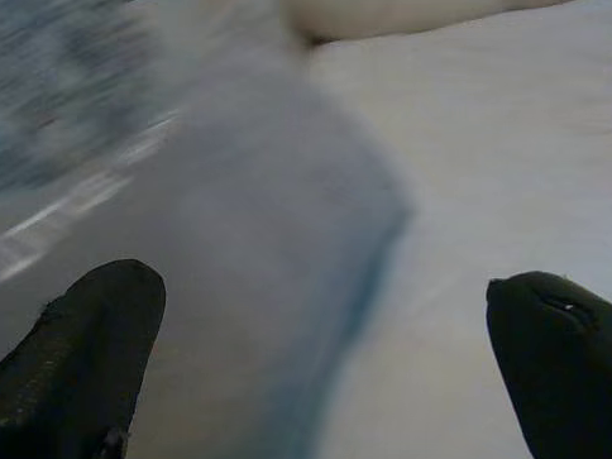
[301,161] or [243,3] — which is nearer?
[301,161]

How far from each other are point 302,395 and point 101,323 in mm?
265

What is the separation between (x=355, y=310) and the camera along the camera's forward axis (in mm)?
448

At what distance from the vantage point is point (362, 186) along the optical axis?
1.429ft

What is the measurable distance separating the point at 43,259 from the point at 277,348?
5.18 inches

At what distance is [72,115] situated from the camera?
0.406 m

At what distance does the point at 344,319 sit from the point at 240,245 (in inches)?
4.72

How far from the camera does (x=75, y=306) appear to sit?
76 millimetres

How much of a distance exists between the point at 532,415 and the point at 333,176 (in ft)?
1.068

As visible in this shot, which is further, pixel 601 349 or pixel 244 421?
pixel 244 421

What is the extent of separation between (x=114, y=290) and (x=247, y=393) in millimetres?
199

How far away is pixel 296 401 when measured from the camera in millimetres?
310

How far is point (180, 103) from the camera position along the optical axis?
1.163ft

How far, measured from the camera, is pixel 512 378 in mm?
91

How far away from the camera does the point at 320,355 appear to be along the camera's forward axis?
0.342 meters

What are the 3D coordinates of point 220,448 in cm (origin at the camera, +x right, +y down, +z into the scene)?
(-4.3, 11.0, 25.3)

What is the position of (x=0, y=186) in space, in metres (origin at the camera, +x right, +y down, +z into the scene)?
(-0.196, -0.028, 0.323)

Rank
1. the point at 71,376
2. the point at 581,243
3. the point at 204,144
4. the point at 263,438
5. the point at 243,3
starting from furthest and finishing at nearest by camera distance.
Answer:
the point at 243,3 → the point at 581,243 → the point at 204,144 → the point at 263,438 → the point at 71,376

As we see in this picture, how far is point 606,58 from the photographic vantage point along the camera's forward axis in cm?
84.6

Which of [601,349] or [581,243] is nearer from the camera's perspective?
[601,349]

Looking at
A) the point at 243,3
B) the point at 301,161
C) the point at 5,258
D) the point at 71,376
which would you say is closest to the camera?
the point at 71,376

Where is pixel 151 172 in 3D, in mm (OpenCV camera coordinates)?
(-88, -32, 293)

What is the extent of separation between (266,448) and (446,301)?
0.223 meters
